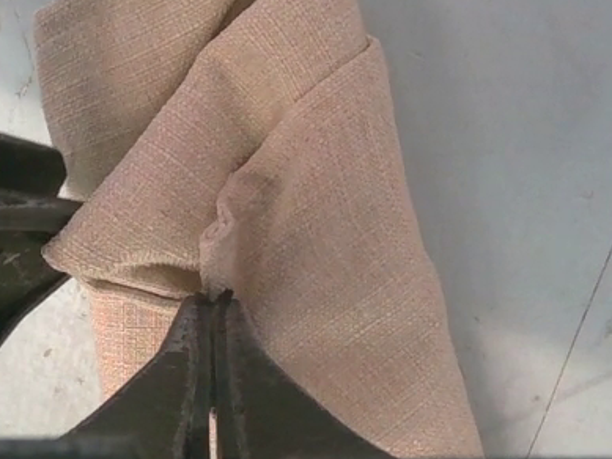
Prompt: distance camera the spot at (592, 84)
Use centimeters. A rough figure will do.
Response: 15

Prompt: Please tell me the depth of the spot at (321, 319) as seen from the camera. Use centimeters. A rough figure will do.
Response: 14

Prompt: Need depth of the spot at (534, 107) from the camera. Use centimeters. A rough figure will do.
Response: 15

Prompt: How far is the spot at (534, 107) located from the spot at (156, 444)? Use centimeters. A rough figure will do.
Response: 11

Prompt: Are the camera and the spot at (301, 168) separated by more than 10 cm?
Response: yes

